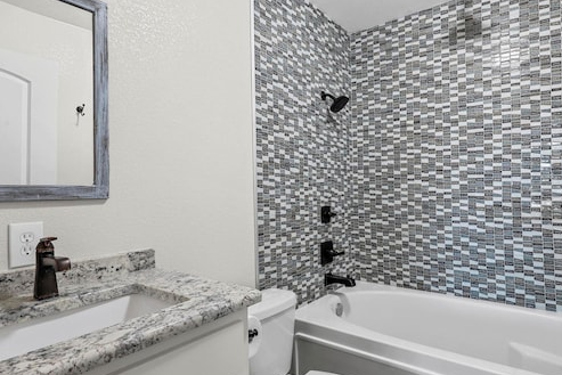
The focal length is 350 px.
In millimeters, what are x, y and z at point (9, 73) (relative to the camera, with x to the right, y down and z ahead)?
(-737, -310, 965)

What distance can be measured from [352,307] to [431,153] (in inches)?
42.3

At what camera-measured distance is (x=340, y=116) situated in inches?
93.6

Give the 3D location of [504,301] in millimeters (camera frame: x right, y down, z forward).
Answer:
(1257, 640, 1903)

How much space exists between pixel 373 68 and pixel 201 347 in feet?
7.03

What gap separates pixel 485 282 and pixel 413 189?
0.67 meters

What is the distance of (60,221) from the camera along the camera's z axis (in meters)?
1.04

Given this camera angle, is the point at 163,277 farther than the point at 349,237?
No

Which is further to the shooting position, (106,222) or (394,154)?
(394,154)

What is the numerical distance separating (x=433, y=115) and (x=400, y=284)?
1109 millimetres

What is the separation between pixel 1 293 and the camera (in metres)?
0.91

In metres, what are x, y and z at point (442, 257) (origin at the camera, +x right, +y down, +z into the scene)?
(1.00, 0.43, 2.10)

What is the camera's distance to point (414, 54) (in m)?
2.20

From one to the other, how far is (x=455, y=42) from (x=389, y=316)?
172cm

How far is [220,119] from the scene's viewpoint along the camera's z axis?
5.01 feet

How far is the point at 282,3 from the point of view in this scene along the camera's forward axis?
1.91 metres

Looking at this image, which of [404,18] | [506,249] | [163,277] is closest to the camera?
[163,277]

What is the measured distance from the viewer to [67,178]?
3.47 feet

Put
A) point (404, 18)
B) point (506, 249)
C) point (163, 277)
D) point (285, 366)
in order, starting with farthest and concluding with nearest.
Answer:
point (404, 18) → point (506, 249) → point (285, 366) → point (163, 277)

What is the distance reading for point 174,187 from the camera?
1340mm

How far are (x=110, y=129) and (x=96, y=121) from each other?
5 centimetres

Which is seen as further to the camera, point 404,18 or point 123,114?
point 404,18

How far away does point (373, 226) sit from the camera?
2.37 metres
